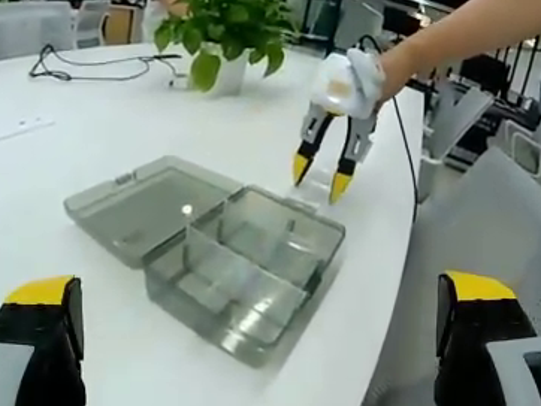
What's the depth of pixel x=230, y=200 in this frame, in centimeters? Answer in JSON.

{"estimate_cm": 31.5}

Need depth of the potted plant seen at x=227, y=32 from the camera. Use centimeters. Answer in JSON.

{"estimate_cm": 61.4}

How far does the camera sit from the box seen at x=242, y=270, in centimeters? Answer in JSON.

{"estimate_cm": 26.2}

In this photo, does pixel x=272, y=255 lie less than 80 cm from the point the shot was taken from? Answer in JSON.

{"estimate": true}

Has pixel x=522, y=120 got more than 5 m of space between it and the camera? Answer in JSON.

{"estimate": false}

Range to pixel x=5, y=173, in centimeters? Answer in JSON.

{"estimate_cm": 29.9}

